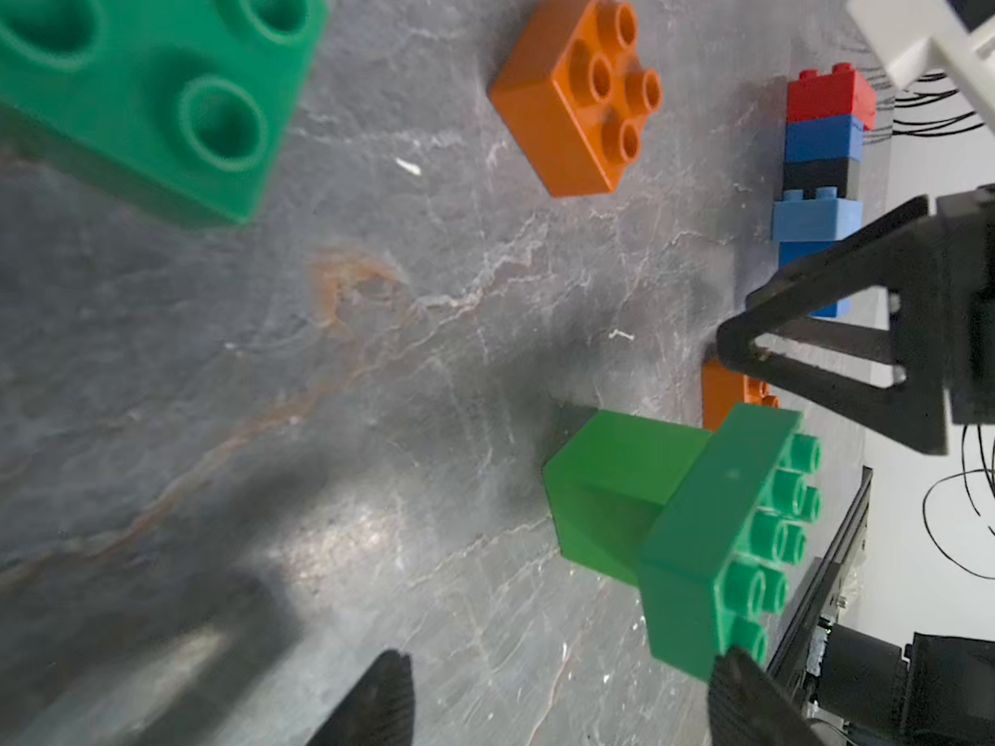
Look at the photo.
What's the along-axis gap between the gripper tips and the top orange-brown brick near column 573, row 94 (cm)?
7 cm
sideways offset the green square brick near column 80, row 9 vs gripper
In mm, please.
45 mm left
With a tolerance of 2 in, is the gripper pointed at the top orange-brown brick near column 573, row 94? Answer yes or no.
No
